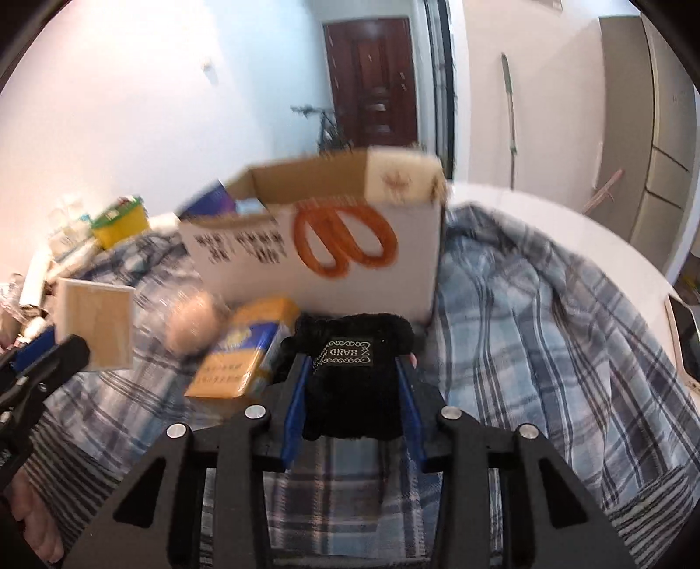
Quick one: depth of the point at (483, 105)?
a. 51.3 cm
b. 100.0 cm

b.

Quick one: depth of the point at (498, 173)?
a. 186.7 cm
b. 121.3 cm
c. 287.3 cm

b.

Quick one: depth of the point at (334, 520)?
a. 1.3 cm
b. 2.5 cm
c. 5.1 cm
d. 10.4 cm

d.

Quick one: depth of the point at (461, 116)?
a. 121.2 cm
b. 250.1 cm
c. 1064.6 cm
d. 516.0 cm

a.

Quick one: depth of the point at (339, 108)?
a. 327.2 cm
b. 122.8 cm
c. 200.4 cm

a.

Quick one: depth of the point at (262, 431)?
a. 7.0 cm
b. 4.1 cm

a.

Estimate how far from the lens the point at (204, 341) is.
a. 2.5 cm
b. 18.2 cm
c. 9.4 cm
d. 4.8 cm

b.

